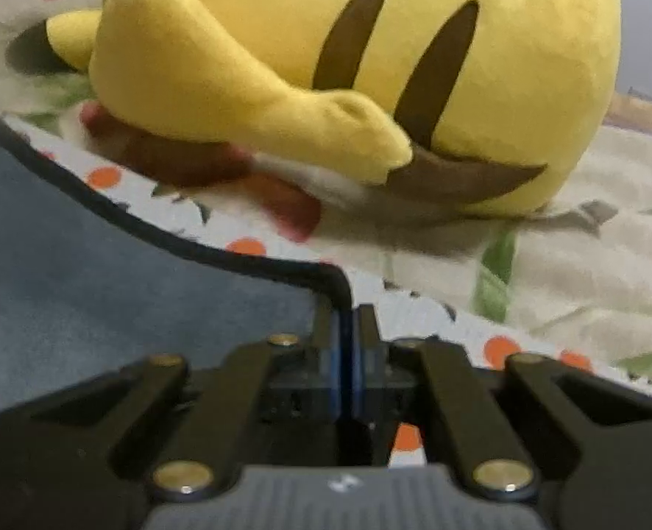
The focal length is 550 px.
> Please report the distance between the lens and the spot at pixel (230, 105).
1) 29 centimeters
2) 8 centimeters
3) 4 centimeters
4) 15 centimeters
1
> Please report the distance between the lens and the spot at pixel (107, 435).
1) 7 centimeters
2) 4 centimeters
1
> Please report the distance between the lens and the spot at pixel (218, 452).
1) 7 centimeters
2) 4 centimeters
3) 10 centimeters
1
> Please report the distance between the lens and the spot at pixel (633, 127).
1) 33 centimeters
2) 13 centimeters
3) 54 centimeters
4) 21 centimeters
3
